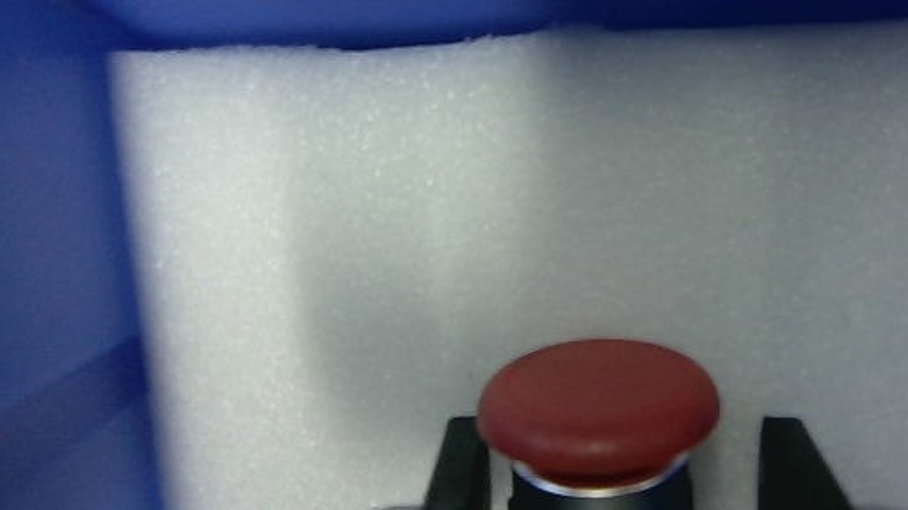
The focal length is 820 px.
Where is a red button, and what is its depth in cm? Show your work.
Pixel: (592, 411)
Opposite edges: (478, 413), (718, 413)
Size in the image = 718 − 478 = 240 px
Actual size ≈ 3.7 cm
Depth = focal length × actual size ÷ size in the image = 820 × 3.7 ÷ 240 = 12.6 cm
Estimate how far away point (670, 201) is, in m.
0.149
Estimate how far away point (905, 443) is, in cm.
15.2
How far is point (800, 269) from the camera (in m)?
0.150
